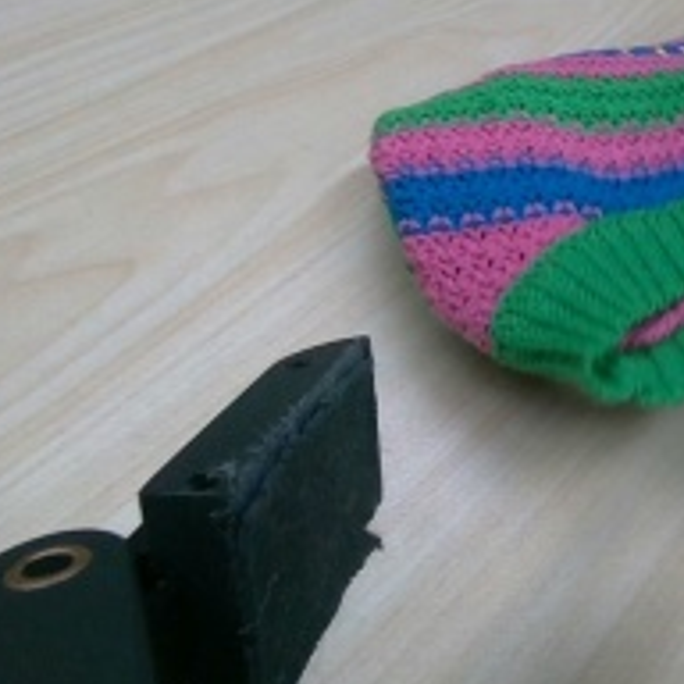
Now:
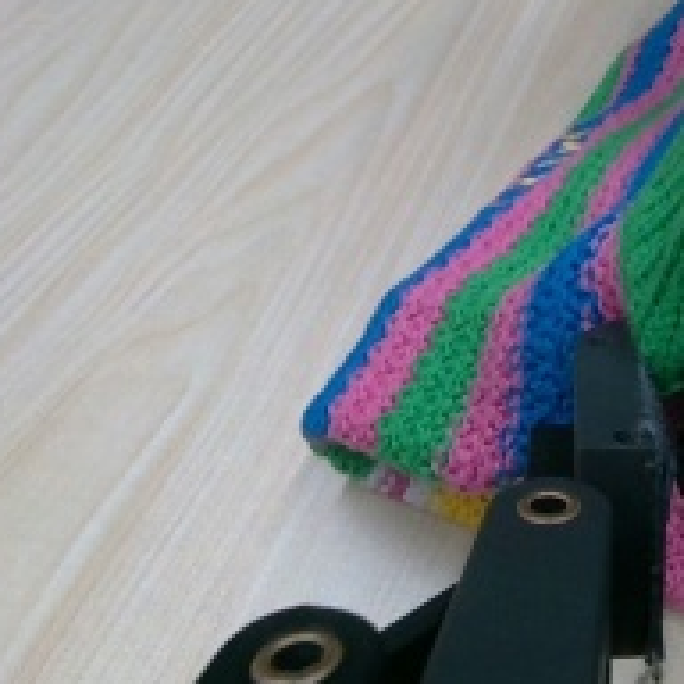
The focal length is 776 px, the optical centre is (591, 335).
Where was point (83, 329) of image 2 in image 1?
[411, 6]
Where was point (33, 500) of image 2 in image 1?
[356, 99]
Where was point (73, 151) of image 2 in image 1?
out of view
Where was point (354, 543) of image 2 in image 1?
hidden
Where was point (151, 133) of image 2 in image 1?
out of view
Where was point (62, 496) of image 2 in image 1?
[378, 105]
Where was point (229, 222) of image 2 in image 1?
out of view
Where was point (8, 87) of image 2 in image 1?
out of view
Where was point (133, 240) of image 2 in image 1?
out of view
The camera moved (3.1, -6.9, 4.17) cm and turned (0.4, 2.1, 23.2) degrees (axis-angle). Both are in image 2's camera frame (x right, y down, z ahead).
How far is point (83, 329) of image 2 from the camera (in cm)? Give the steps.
Same point in image 1: (411, 6)
Lens distortion: small
With the camera's turn undone = (411, 6) rotated by (-0.4, -2.1, -23.2) degrees = (266, 112)
Parallax in y = 112 - 329 = -217 px
Pixels from centre = 112 - 335 = -223 px
Depth = (focal length · move down - pixels from centre · move ahead) / parallax = (776 · (-6.9) - (-223) · 4.17) / (-217) = (-5354.4 - (-929.91)) / (-217) = -4424.49 / (-217) = 20.4 cm
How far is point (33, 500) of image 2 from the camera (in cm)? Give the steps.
Same point in image 1: (356, 99)
Lens distortion: too large to triangulate
Estimated depth ≈ 17.2 cm
